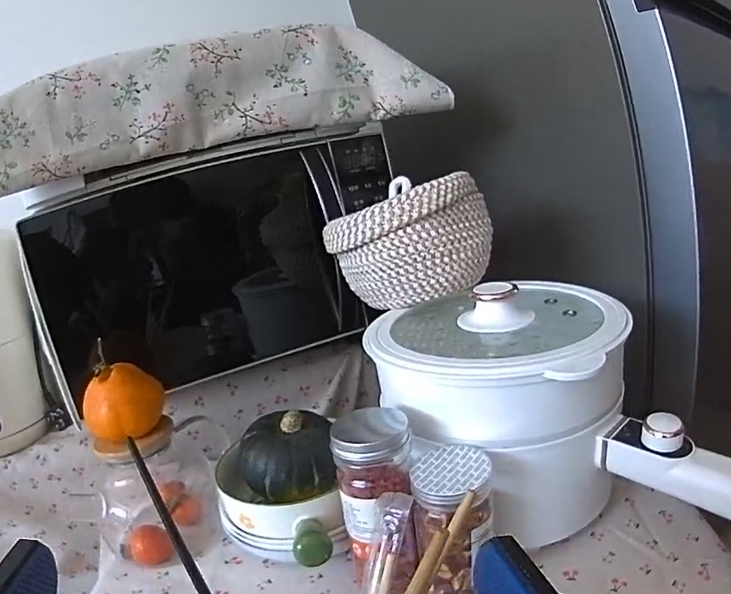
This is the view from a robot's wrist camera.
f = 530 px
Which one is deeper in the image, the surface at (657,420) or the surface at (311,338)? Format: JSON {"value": "surface at (311,338)"}
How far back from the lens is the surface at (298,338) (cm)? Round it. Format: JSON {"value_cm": 64}
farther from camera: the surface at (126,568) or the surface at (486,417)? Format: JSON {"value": "surface at (126,568)"}
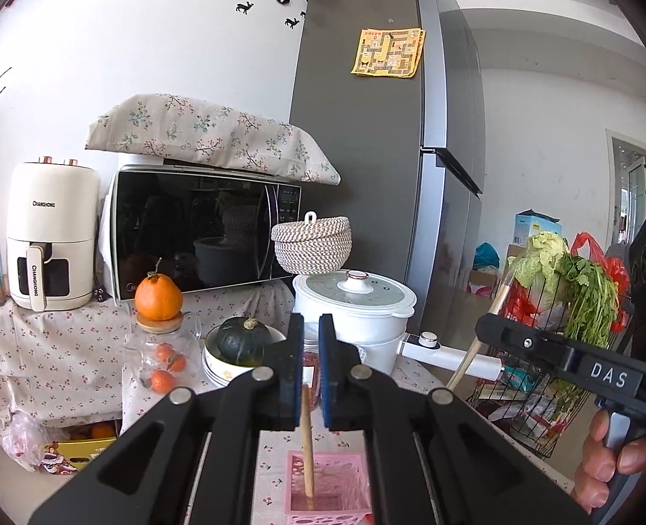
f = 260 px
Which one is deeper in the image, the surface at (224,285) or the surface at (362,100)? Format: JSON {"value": "surface at (362,100)"}
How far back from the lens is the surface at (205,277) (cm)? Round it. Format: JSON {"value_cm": 53}
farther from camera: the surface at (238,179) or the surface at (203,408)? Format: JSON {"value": "surface at (238,179)"}
